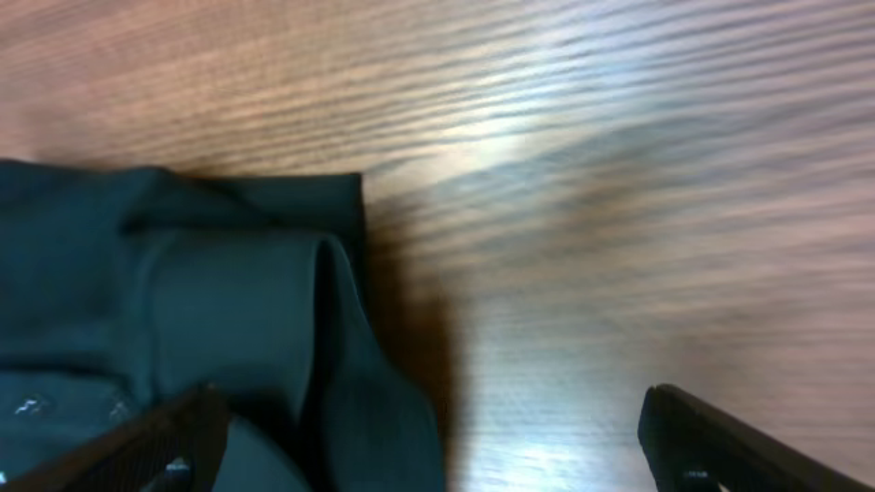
Query: Work out how far left or right the fabric at 183,279 is from the claw. (Unit: cm) Round it. Tell me briefly.
Result: Estimate: 8 centimetres left.
Query: With 13 centimetres more along my pointing direction, would I still be short of the fabric at 183,279? (yes/no)
Result: no
